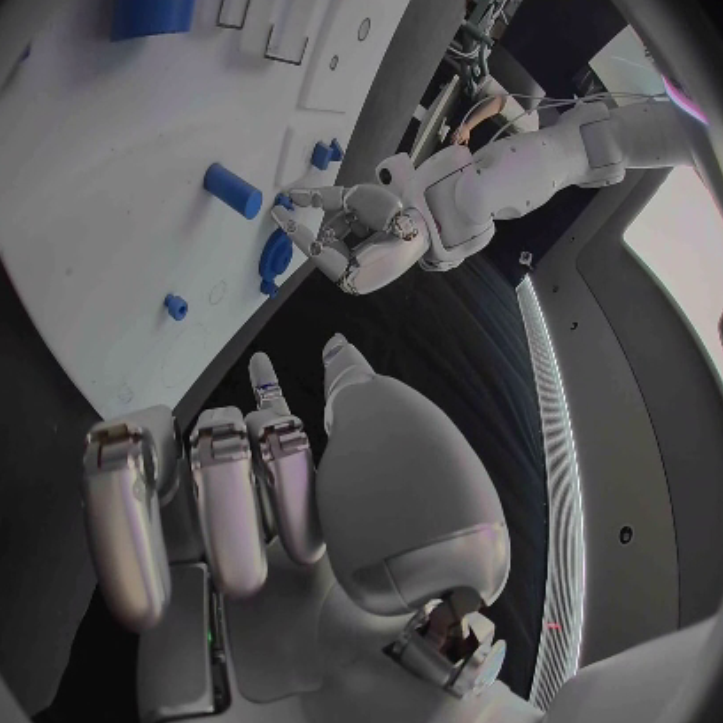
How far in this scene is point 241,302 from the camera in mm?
261

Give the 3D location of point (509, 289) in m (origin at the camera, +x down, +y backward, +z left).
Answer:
(-0.810, -2.910, -2.036)

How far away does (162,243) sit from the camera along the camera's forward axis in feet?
0.343

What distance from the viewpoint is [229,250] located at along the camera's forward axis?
185mm

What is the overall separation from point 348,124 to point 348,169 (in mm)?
121

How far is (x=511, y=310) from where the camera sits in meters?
2.473

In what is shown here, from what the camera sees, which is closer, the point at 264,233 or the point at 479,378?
the point at 264,233

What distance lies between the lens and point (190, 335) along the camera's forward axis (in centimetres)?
18.4

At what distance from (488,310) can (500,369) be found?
58.7 cm

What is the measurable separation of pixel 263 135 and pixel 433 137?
6.388 ft

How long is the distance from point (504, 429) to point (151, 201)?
1.575 metres

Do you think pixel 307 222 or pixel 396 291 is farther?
pixel 396 291

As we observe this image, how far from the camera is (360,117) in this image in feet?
0.983

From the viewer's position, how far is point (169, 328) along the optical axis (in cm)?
14.7

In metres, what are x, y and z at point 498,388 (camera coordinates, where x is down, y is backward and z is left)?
(0.132, -1.447, -0.917)

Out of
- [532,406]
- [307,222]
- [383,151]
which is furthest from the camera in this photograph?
[532,406]

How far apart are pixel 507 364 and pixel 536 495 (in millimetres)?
833

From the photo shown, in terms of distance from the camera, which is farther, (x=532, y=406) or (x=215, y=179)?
(x=532, y=406)

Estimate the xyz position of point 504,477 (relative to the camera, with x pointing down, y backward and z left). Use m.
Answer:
(0.473, -1.081, -0.765)

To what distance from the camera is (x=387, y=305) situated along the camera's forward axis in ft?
3.907

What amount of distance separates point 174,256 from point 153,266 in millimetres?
18

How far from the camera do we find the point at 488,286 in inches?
93.28

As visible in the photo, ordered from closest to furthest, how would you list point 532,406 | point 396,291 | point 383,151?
point 383,151 → point 396,291 → point 532,406
